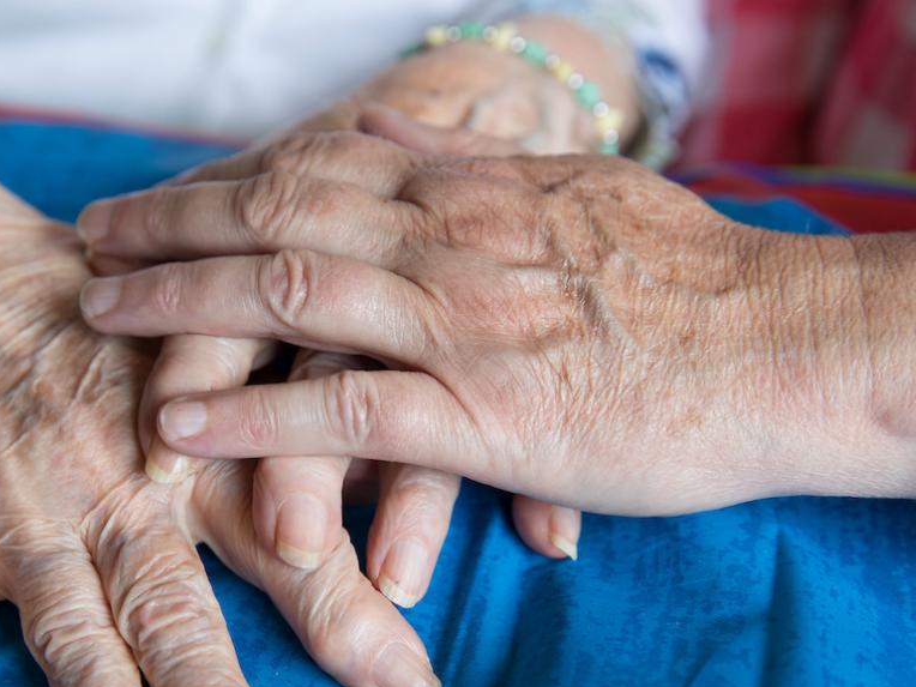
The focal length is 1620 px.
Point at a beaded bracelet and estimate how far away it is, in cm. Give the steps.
Pixel: (541, 60)
Edges: (431, 26), (620, 120)
Size in pixels = sqrt((620 - 431)**2 + (120 - 26)**2) = 211 px
True size ~ 5.7 cm
Distance from the camera = focal length * true size / size in pixels = 1620 * 5.7 / 211 = 43.8 cm
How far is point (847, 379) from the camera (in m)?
0.297
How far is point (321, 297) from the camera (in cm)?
31.2
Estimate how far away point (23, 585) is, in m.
0.316
